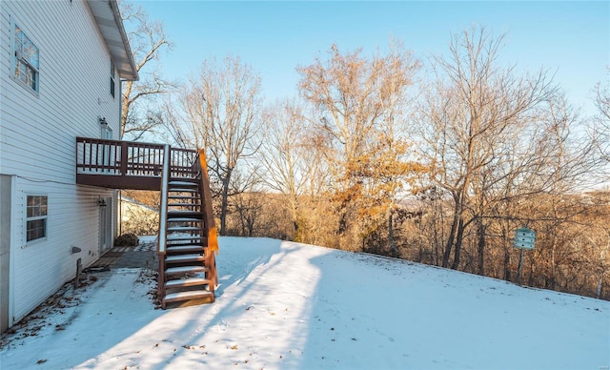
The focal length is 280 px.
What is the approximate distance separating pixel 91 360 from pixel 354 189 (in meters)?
11.1

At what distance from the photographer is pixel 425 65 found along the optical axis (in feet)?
44.2

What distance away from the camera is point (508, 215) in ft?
39.4

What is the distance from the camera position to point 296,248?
12195mm

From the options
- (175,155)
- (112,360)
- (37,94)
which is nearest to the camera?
(112,360)

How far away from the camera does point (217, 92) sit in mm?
17094

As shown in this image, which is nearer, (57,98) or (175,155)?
(57,98)

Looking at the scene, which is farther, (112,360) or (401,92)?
(401,92)

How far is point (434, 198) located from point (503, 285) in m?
5.10

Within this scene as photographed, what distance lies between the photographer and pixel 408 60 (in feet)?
45.0

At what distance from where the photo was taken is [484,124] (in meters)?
11.4

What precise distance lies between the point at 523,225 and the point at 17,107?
1552 centimetres

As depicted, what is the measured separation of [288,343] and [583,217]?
1318cm

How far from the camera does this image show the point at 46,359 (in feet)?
11.1

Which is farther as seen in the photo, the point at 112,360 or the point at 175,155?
the point at 175,155

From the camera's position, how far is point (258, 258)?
9.71 meters

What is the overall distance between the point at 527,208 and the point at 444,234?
6.28 metres

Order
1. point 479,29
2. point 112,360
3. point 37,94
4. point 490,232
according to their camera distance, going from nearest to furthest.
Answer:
point 112,360, point 37,94, point 479,29, point 490,232

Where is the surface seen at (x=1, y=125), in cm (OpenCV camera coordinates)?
(-440, -86, 402)

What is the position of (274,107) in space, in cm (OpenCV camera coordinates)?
(-213, -535, 1912)

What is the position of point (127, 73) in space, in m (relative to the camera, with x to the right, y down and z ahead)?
(-7.44, -4.64, 11.61)

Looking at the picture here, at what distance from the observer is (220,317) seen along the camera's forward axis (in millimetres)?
4738

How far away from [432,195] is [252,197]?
14220 millimetres
